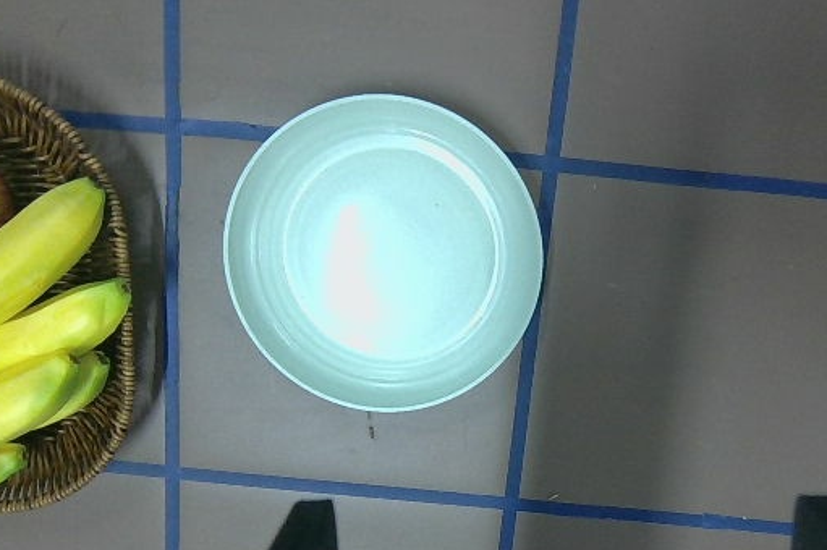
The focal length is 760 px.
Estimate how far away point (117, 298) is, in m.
0.439
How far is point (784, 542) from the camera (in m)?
0.538
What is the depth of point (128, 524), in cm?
53.2
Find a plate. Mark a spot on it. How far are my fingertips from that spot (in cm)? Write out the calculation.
Where the fingertips would meet: at (562, 515), depth ~ 15.9 cm
Plate: at (382, 245), depth ~ 47.8 cm
Forward = object depth - fingertip depth = 47.8 - 15.9 = 31.9 cm
Right of the fingertips ~ -9.1 cm
Down from the fingertips ~ -9.4 cm
Distance = sqrt(forward**2 + right**2 + down**2) = sqrt(31.9**2 + (-9.1)**2 + (-9.4)**2) = 34.5 cm
